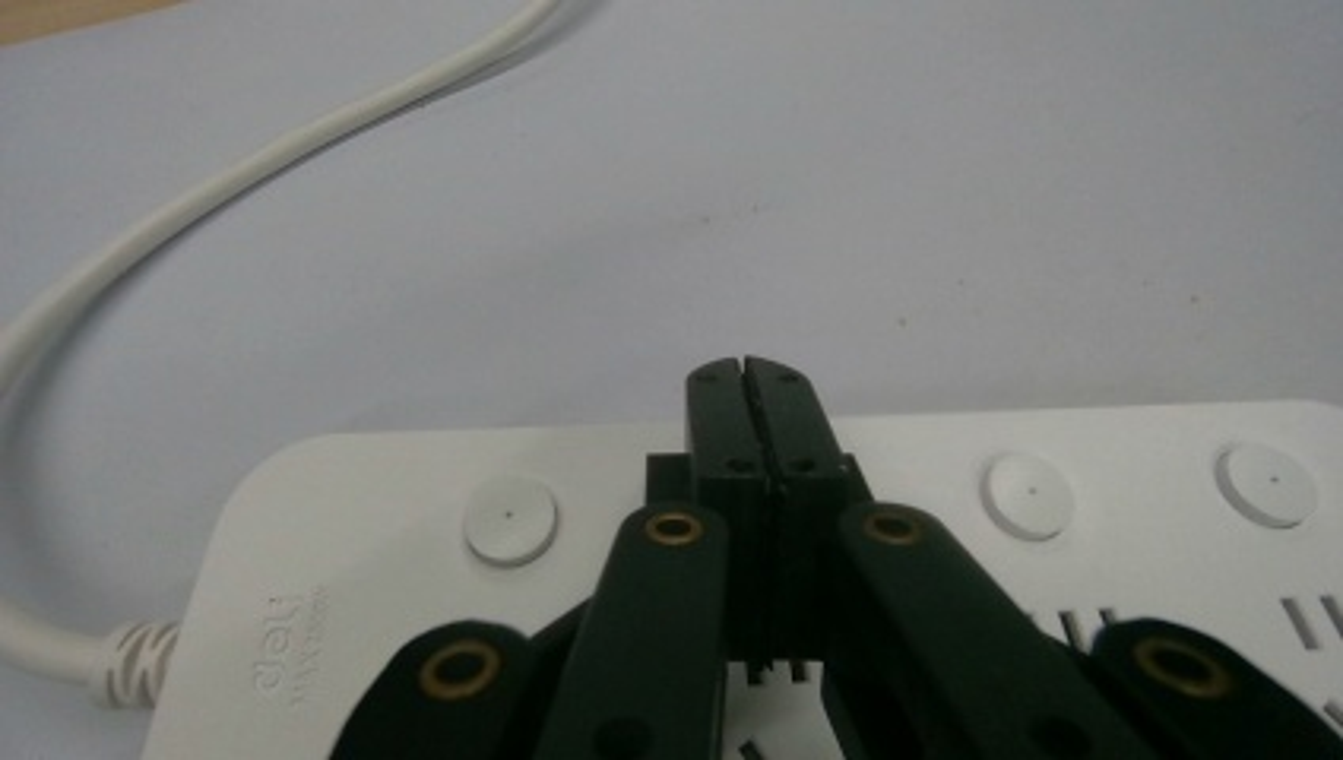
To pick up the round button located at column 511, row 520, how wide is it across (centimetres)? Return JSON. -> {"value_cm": 1.4}
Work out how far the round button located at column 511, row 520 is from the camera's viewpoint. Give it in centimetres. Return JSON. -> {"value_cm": 10.5}
